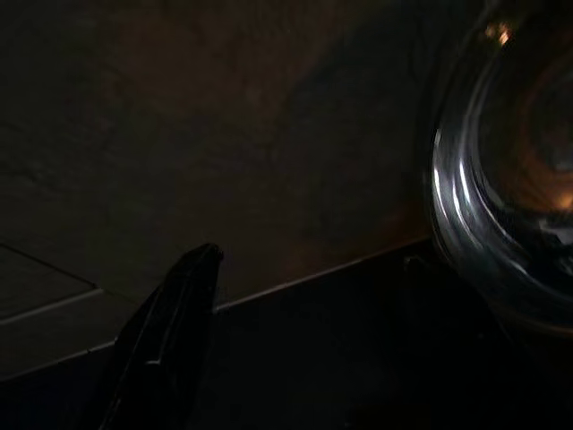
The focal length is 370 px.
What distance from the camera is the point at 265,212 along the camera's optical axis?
0.328m

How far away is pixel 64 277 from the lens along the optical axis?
0.332 meters

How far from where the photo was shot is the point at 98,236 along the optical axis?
0.296 meters

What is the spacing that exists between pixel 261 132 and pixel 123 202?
0.388ft

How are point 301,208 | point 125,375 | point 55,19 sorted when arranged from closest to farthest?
1. point 125,375
2. point 55,19
3. point 301,208

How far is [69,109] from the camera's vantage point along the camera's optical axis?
19.9 centimetres

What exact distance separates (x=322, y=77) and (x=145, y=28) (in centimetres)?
10.1

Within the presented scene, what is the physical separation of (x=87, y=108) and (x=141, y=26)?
5.9 cm

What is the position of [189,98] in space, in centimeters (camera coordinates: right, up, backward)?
(-5.8, 6.7, -21.2)

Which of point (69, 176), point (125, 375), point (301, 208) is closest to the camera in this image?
point (125, 375)

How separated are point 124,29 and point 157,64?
0.074ft

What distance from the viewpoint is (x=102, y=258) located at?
12.73 inches

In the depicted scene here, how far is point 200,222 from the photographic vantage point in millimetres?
315

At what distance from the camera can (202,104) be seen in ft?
0.713

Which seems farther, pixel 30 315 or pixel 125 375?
pixel 30 315

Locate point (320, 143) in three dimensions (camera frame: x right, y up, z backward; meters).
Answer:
(0.023, 0.052, -0.271)

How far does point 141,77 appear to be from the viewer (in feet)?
0.636

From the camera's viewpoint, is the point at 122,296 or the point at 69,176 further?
the point at 122,296

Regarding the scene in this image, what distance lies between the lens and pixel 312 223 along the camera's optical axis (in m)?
0.365

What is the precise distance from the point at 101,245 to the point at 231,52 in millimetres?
206

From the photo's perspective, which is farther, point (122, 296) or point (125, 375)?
point (122, 296)

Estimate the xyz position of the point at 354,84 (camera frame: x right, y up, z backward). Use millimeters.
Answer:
(42, 82, -232)
